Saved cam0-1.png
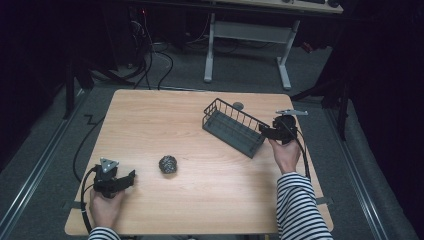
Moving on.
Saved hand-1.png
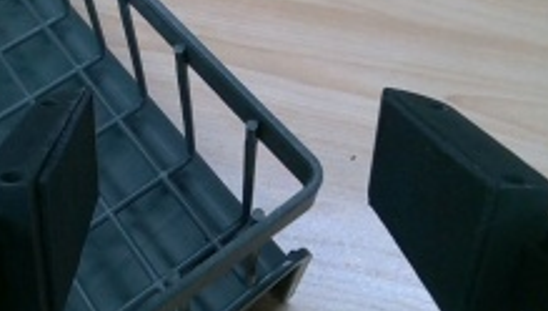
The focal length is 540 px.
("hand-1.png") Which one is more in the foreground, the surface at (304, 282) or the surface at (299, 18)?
That would be the surface at (304, 282).

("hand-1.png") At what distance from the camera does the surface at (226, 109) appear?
I'd say 23.4 centimeters.

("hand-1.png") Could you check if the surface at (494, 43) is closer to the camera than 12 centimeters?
Nope.

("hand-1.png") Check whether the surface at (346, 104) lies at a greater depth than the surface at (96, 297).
Yep.

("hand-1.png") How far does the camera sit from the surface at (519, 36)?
It's roughly 26.1 centimeters from the lens.

